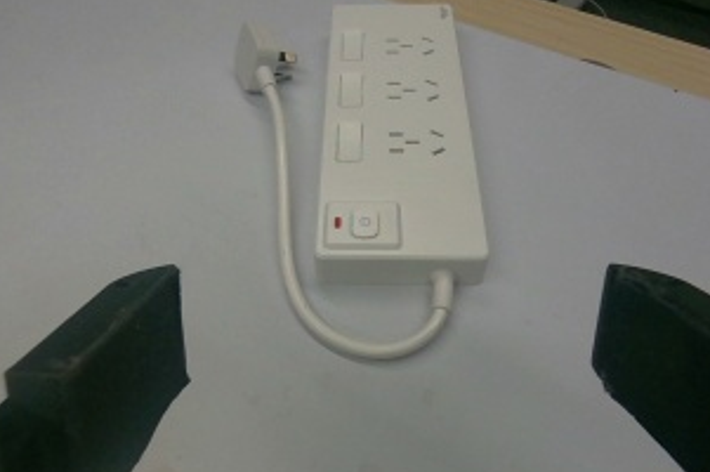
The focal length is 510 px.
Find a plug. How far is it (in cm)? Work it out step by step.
Location: (260, 53)
Edges: (237, 57), (296, 57)
Apparent size = 296 − 237 = 59 px
True size ≈ 3.9 cm
Depth = focal length × true size ÷ apparent size = 510 × 3.9 ÷ 59 = 33.7 cm
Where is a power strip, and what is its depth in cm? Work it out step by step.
Location: (399, 204)
Edges: (324, 143), (470, 143)
Apparent size = 470 − 324 = 146 px
True size ≈ 8.2 cm
Depth = focal length × true size ÷ apparent size = 510 × 8.2 ÷ 146 = 28.6 cm
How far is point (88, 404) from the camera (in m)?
0.07
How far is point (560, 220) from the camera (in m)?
0.29
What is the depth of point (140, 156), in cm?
32.3
